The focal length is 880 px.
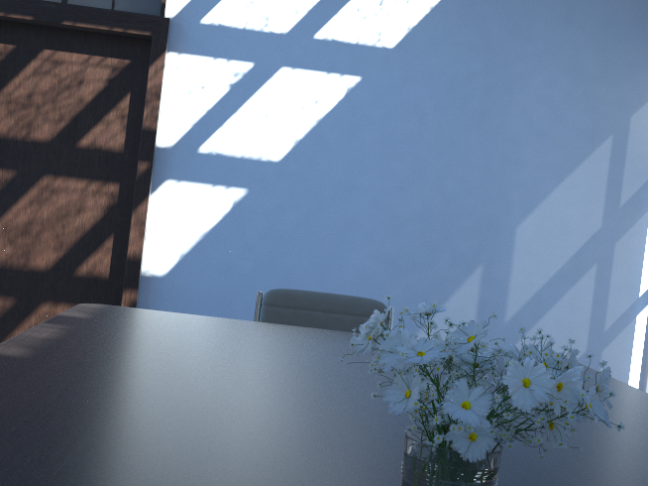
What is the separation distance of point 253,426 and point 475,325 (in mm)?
697

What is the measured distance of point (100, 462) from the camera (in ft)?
4.19

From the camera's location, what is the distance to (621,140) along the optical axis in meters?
6.14

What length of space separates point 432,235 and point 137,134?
2130 mm

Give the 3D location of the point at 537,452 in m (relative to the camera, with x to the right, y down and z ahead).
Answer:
(0.41, 0.40, 1.69)

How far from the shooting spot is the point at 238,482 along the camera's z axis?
4.15ft

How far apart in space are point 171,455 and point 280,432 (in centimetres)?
28

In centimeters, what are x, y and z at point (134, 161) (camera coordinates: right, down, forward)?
(-129, -56, 593)

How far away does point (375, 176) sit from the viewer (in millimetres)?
6008

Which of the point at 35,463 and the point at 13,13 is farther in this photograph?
the point at 13,13

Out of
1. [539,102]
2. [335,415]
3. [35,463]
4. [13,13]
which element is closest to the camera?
[35,463]

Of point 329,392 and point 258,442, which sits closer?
point 258,442

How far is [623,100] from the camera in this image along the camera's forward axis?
6137 millimetres

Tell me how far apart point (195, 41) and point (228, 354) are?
12.8 feet

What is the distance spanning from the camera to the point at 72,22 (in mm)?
5725

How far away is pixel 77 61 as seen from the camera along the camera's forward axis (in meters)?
5.88

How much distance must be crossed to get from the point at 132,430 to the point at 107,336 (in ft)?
3.35

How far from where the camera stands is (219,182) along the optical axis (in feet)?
19.4

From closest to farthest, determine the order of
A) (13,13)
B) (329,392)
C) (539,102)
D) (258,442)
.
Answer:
(258,442)
(329,392)
(13,13)
(539,102)

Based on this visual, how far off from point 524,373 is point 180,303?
513 centimetres

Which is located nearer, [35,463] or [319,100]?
[35,463]

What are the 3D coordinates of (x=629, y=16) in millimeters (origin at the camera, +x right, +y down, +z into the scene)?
(2120, -1572, 6123)

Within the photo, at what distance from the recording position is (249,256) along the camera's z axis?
19.5 feet
